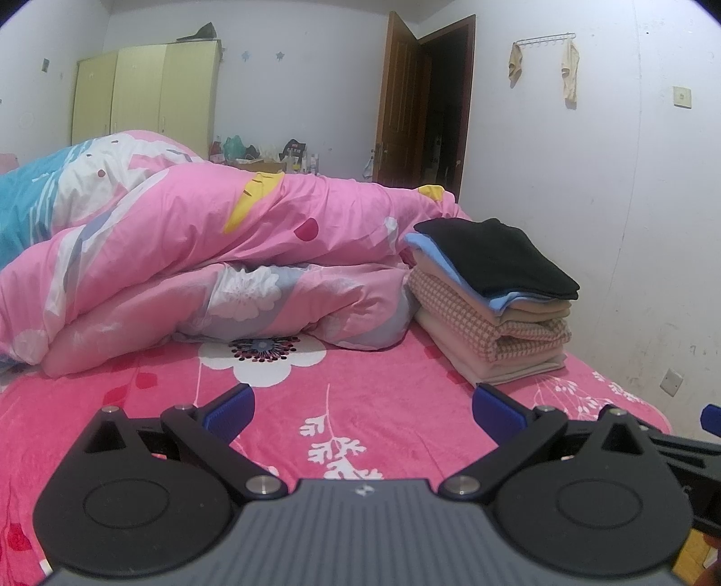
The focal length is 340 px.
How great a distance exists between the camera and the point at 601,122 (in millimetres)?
1021

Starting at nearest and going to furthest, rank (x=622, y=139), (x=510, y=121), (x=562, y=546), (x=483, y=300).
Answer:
(x=562, y=546) < (x=483, y=300) < (x=622, y=139) < (x=510, y=121)

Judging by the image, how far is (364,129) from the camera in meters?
2.522

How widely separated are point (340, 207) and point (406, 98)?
7.114ft

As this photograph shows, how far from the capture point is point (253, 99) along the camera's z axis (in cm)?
216.7

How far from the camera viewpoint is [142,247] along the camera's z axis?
465mm

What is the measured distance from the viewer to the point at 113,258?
1.435ft

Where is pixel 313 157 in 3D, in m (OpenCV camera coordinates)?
(-0.374, -1.157, 2.391)

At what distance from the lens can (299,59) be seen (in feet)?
6.950

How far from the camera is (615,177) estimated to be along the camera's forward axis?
103.7cm

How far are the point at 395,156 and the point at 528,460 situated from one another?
8.489 ft

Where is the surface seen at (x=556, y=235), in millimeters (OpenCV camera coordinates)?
(954, -351, 1424)

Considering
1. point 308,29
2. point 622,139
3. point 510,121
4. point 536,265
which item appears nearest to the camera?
point 536,265

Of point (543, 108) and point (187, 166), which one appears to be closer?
point (187, 166)

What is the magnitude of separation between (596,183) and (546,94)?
567mm

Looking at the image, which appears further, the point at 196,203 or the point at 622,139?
the point at 622,139

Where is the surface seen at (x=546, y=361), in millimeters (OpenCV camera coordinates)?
(371, 110, 597)

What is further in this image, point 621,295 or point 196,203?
point 621,295

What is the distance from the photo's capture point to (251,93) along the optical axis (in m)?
2.142

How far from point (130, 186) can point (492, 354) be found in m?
0.809

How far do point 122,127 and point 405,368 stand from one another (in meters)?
2.290

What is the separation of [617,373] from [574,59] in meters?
1.478

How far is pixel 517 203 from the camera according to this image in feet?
5.442
